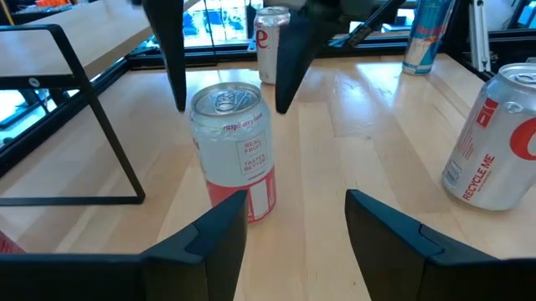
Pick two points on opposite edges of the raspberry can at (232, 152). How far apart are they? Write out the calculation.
Actual size ≈ 5.9 cm
Edge pixels: (198, 159), (272, 146)
Apparent size = √((272 - 198)² + (159 - 146)²) = 75 px
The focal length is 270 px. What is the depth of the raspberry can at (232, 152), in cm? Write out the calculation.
Depth = focal length × actual size / apparent size = 270 × 5.9 / 75 = 21.2 cm
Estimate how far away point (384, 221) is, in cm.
7.6
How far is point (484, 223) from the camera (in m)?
0.246
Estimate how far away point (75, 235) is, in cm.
26.2
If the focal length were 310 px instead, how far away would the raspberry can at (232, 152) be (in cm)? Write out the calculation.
Depth = focal length × actual size / apparent size = 310 × 5.9 / 75 = 24.4 cm
